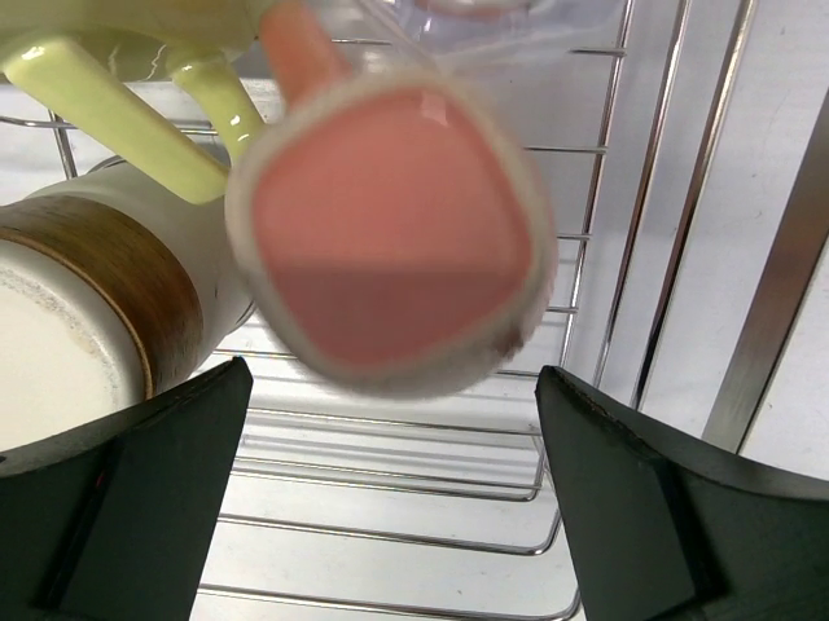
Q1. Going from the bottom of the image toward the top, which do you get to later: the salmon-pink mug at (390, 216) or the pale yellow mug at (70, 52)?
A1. the pale yellow mug

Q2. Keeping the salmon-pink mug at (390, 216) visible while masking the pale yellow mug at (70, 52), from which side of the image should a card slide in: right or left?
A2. left

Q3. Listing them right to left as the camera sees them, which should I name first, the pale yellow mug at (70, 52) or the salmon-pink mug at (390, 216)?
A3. the salmon-pink mug

